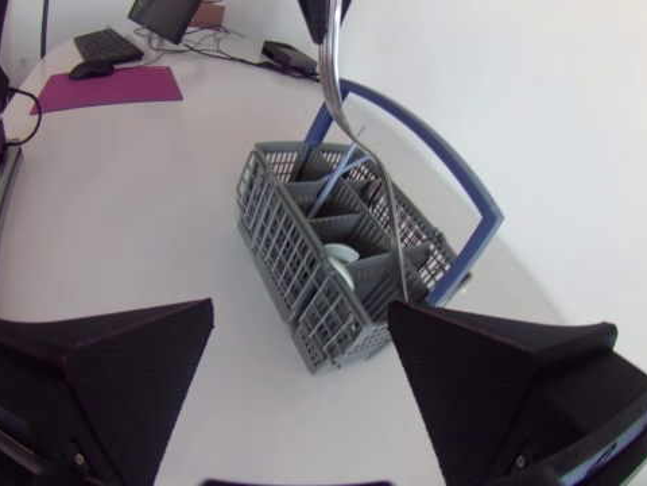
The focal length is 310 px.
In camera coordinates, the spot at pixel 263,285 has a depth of 33.0 cm.
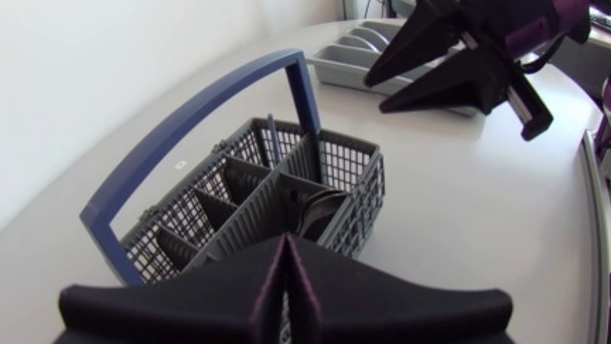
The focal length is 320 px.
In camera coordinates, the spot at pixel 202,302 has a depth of 4.8 cm.
